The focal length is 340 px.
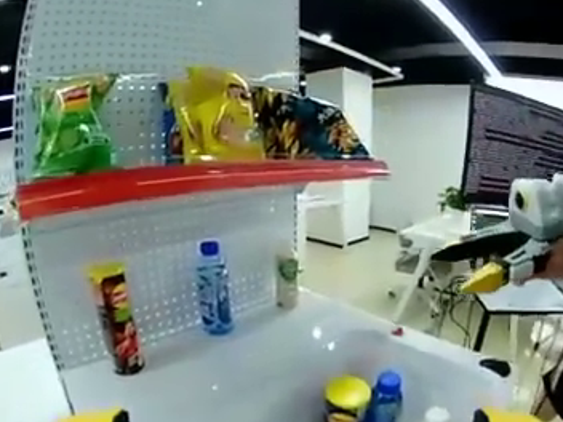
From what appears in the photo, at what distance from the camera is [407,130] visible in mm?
5181

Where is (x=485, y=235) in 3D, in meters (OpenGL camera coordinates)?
(0.270, -0.026, -0.389)

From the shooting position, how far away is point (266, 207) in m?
0.890

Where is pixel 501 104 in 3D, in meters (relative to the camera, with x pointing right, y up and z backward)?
(0.626, 0.332, -0.795)

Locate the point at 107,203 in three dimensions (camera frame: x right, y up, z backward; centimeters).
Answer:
(-19.6, 1.3, -34.6)

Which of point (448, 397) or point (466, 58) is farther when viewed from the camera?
point (466, 58)

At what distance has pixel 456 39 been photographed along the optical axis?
9.029 feet

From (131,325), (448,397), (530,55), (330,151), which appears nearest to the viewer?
(448,397)

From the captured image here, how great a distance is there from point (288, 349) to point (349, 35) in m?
4.120

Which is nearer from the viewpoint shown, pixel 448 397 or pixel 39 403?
pixel 448 397

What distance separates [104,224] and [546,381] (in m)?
1.571

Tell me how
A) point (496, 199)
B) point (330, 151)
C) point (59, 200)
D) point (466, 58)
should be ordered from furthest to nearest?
point (466, 58), point (496, 199), point (330, 151), point (59, 200)

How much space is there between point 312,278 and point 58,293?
3.201 m

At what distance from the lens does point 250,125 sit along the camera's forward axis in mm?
544

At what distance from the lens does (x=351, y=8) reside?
3.102 m

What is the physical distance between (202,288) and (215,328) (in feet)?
0.313

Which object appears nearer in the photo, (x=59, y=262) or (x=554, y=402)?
(x=59, y=262)

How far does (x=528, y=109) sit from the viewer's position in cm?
79.9

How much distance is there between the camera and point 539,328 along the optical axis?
2.060 meters

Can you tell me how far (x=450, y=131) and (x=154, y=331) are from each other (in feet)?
16.816

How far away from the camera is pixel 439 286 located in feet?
8.378

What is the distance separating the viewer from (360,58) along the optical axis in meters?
4.062

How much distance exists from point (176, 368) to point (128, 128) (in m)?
0.484
